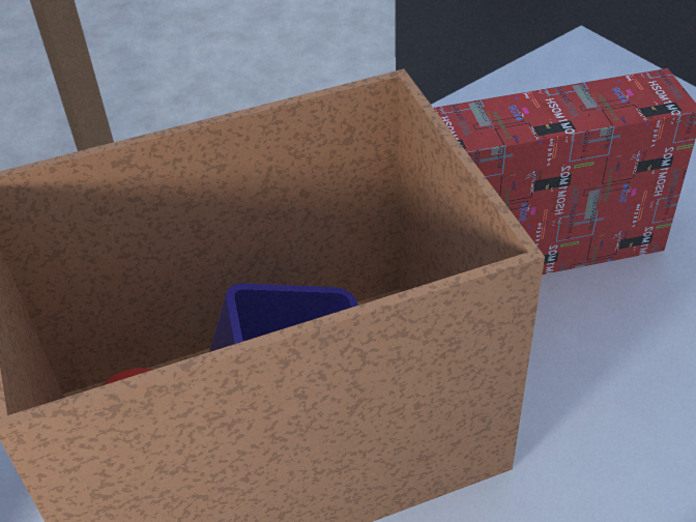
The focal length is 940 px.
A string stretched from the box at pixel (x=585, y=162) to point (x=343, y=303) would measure 22.0 cm.
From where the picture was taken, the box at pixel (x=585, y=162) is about 72.9 cm away.
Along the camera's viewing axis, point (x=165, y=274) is 69.7 cm out.
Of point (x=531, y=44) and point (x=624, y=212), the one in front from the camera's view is point (x=624, y=212).
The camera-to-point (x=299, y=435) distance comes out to 55.4 cm.
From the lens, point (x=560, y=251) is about 79.6 cm away.
